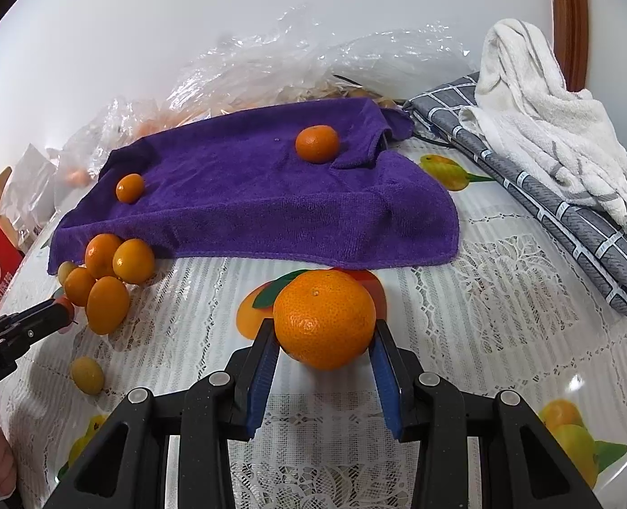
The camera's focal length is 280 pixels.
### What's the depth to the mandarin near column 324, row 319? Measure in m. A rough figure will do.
It's 0.10 meters away.

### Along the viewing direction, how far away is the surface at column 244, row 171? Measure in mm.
Looks like 257 millimeters.

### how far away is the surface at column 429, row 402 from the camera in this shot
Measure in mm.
The camera is 66 millimeters from the surface at column 429, row 402.

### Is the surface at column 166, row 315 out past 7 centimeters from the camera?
yes

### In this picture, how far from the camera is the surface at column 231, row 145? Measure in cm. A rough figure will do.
Approximately 31 centimeters.

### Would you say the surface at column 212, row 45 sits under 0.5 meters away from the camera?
yes

